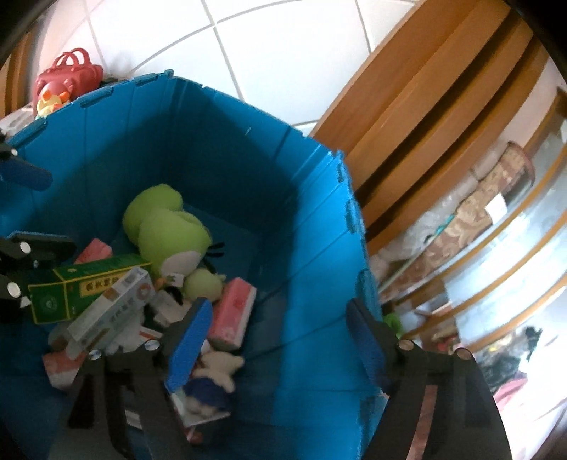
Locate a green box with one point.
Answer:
[84,287]

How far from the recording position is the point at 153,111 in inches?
12.15

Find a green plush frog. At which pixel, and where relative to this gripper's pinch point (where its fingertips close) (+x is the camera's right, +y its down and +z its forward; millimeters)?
(166, 230), offset (-175, -53, 176)

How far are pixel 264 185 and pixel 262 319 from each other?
0.937 ft

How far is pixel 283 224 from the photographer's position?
1.448 ft

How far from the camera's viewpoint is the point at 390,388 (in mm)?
58

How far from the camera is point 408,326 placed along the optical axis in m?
0.991

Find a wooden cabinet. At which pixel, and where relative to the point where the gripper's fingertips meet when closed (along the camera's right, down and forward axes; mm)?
[425,124], offset (423, -378, 335)

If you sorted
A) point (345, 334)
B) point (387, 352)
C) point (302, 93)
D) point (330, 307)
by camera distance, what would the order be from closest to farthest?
point (387, 352)
point (345, 334)
point (330, 307)
point (302, 93)

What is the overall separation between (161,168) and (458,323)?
129.1 cm

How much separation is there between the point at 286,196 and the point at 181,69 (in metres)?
0.535

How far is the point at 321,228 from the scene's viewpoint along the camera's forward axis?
0.303 meters

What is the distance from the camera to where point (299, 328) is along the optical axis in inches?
9.14

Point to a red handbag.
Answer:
(67, 78)

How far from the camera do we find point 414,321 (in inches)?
40.16

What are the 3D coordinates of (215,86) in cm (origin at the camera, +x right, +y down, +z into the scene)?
(-19.5, -47.2, 52.4)

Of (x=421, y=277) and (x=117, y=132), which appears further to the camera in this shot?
(x=421, y=277)

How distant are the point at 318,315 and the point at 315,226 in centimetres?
14.5

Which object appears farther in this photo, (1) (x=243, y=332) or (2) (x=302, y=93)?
(2) (x=302, y=93)

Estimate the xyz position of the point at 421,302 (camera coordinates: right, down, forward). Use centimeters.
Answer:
(80.1, 34.6, 101.5)

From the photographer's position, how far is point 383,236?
2.481ft

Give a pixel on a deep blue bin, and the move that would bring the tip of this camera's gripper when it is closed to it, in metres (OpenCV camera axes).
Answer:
[312, 255], offset (0.042, -0.018, 0.159)

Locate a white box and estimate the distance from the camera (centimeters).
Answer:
(113, 308), 19.9 centimeters
